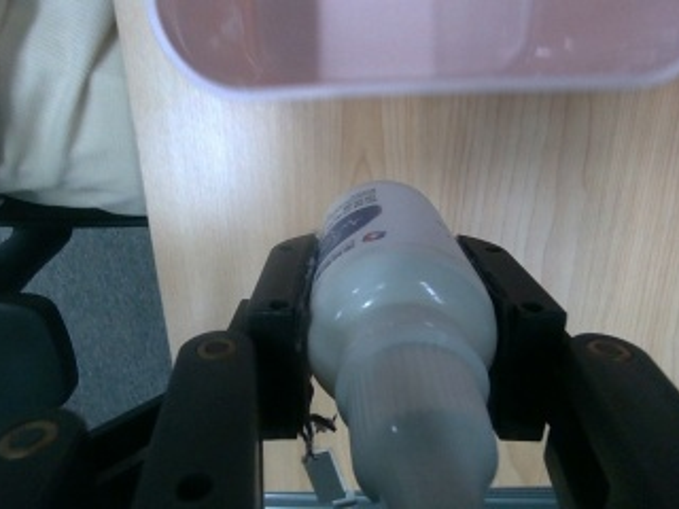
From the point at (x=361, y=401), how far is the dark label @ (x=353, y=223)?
4.1 cm

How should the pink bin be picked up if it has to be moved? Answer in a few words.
Grip its rim, keep it level

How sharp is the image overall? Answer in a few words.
Somewhat soft and blurry

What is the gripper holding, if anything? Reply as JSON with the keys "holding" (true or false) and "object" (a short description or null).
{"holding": true, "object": "white bottle"}

